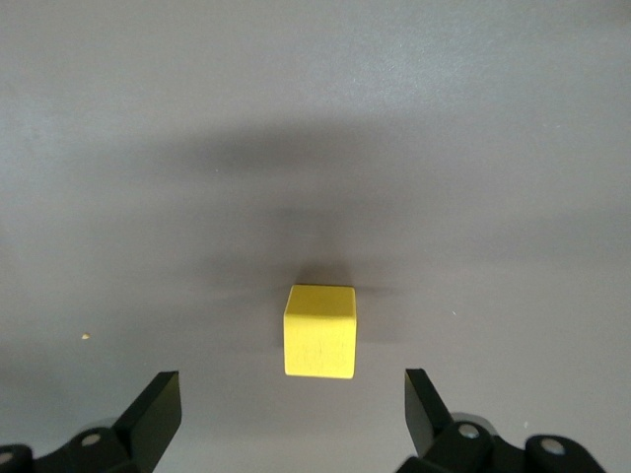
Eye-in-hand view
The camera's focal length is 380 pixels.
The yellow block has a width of 4.8 cm.
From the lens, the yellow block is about 25.6 cm away.
